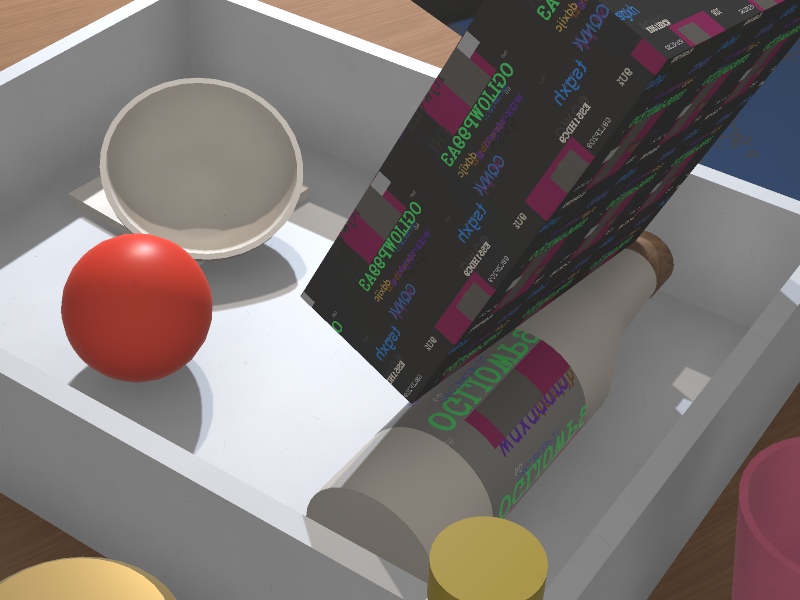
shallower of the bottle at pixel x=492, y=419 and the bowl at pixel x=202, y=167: the bottle
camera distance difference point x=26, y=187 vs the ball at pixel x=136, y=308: 14.8 centimeters
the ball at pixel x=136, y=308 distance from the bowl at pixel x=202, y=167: 15.2 centimeters
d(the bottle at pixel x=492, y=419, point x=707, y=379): 15.4 centimeters
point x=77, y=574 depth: 41.1 centimeters
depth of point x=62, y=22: 91.9 centimeters
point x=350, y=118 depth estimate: 78.3 centimeters
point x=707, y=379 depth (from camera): 66.8 centimeters
